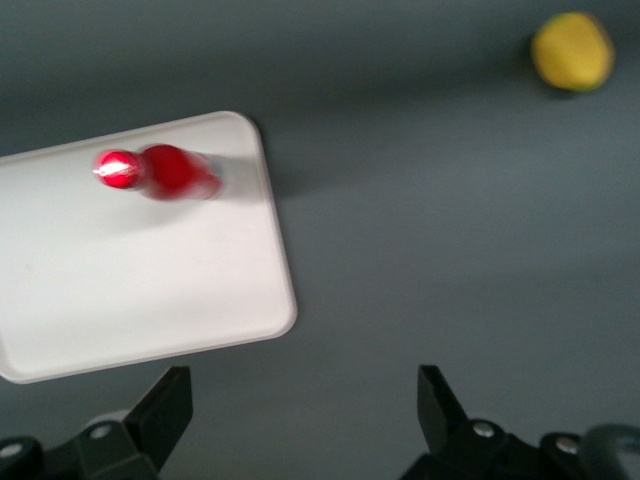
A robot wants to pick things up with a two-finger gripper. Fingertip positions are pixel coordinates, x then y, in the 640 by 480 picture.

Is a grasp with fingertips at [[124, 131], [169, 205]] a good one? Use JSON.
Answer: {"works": true}

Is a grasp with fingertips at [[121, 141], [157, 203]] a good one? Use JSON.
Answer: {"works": true}

